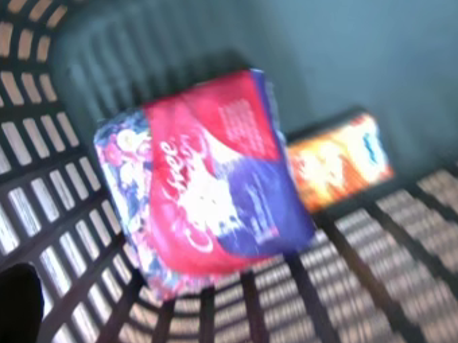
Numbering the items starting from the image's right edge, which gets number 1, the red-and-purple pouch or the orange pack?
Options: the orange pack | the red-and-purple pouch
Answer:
the orange pack
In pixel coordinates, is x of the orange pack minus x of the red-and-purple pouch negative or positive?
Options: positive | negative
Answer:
positive
